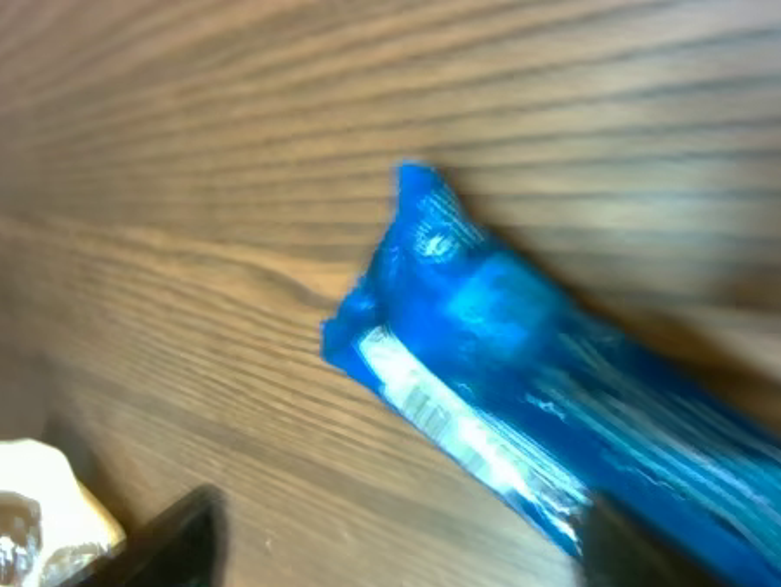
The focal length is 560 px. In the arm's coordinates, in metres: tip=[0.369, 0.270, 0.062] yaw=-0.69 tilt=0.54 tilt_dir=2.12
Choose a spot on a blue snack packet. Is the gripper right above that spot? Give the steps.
Blue snack packet: at (563, 414)
Where the gripper would land: (482, 425)
Error right in the picture ≈ 0.017 m
Error up in the picture ≈ 0.006 m
Picture right, in the arm's axes = (cos(yaw), sin(yaw)) = (cos(-0.69), sin(-0.69)) = (0.771, -0.637)
Picture up, in the arm's axes = (-sin(yaw), cos(yaw)) = (0.637, 0.771)
Move = error right × picture right + error up × picture up = 0.017 × (0.771, -0.637) + 0.006 × (0.637, 0.771) = (0.017, -0.006) m
Target = tip + move = (0.369, 0.270) + (0.017, -0.006) = (0.386, 0.264) m
Length of the move = √(0.017² + (-0.006)²) = 0.018 m
Lined up (within 0.02 m)? 0.018 < 0.02, so yes
